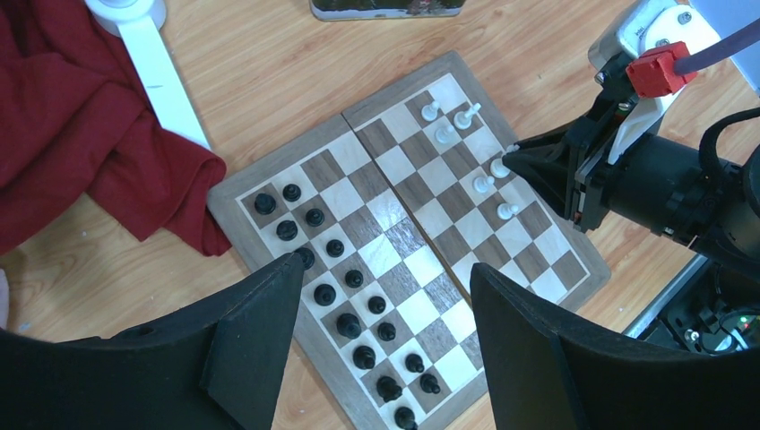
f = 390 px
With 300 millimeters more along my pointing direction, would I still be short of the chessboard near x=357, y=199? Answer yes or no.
No

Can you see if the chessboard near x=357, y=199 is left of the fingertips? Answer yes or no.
Yes

